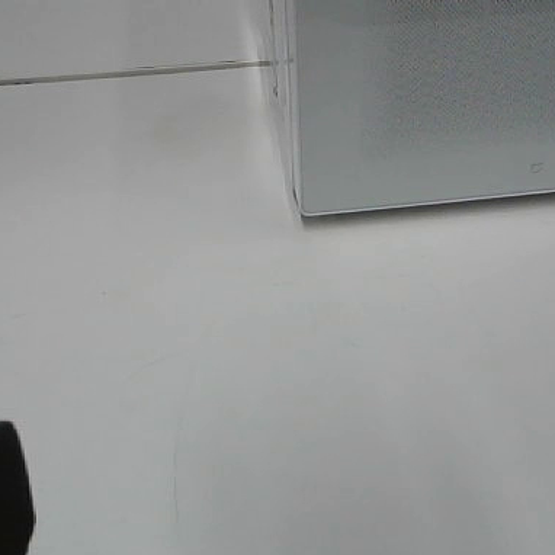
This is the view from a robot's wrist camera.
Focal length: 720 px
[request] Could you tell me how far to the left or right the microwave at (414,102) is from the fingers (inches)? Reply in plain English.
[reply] The left/right gap between the gripper fingers and the microwave at (414,102) measures 2.8 in to the right.
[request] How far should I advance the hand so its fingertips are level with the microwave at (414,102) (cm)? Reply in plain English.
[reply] Counting only the direction the gripper points, the microwave at (414,102) is ahead of the jaw tips by 38.5 cm.
